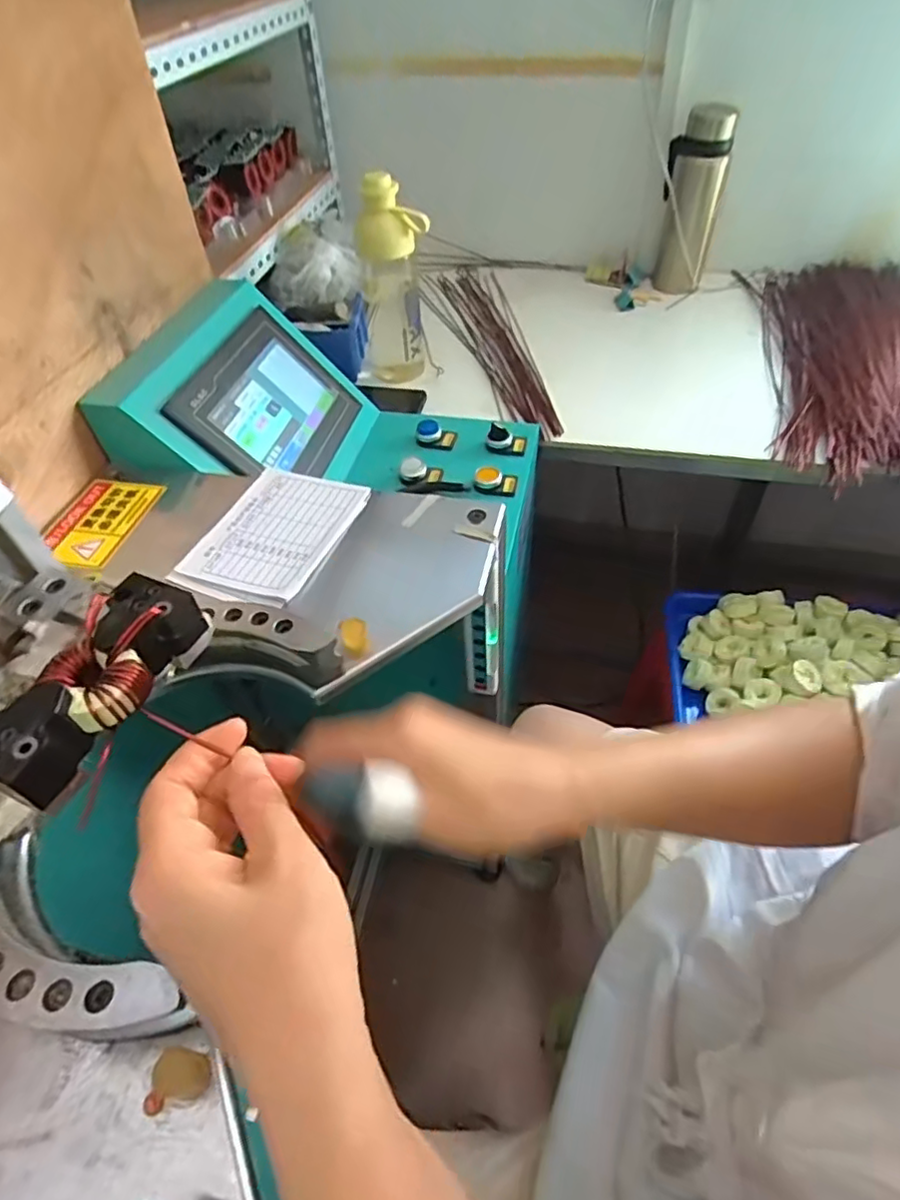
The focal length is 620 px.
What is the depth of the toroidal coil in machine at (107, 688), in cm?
25.5
